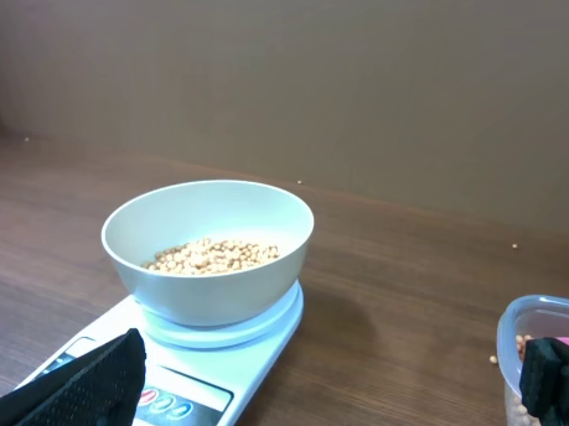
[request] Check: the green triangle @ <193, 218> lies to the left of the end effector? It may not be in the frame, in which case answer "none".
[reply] none
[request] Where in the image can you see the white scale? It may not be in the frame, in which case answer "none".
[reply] <202, 359>
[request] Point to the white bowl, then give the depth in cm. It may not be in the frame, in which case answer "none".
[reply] <210, 222>, 40.9 cm
